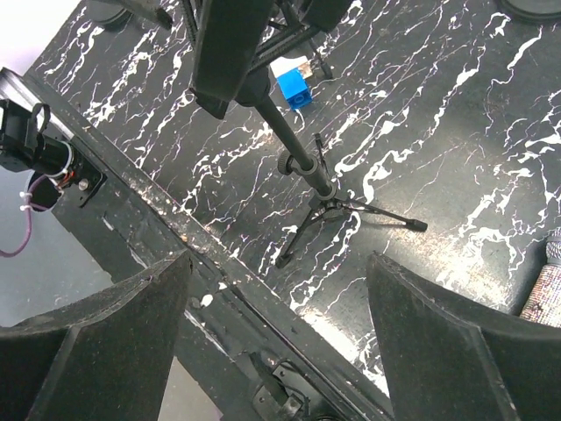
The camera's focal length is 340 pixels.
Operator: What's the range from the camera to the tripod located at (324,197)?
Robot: 14.2 inches
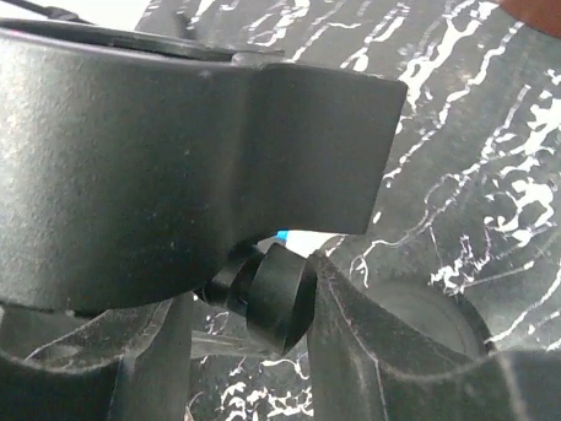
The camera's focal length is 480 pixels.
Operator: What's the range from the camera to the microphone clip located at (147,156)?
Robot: 2.8 inches
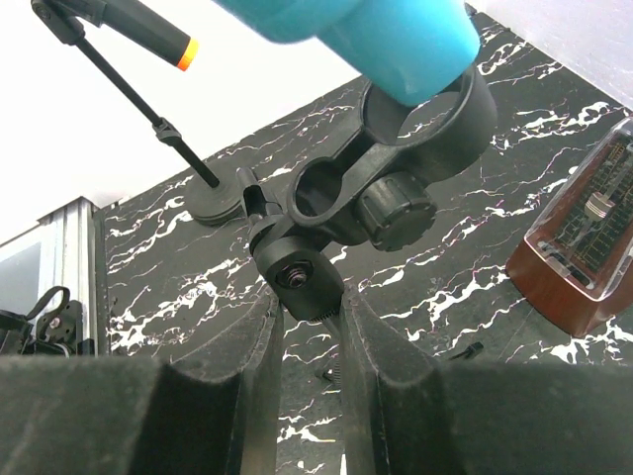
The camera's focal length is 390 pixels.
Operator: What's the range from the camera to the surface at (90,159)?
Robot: 25.0 inches
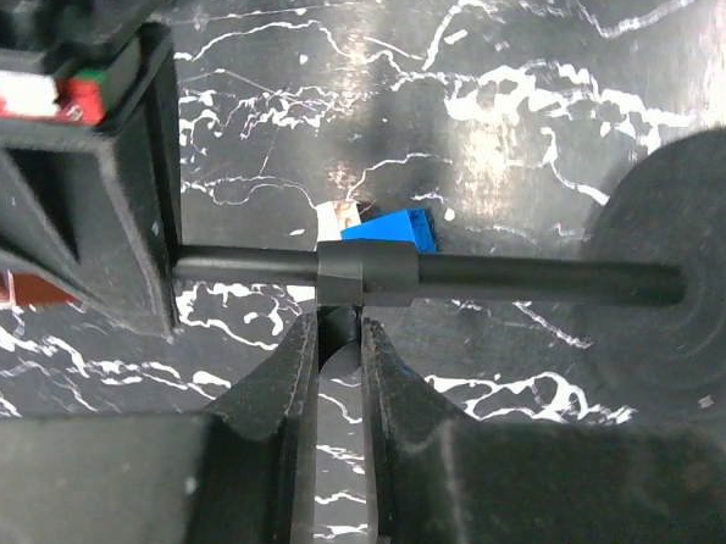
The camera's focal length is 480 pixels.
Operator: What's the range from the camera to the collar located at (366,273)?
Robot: 5.9 inches
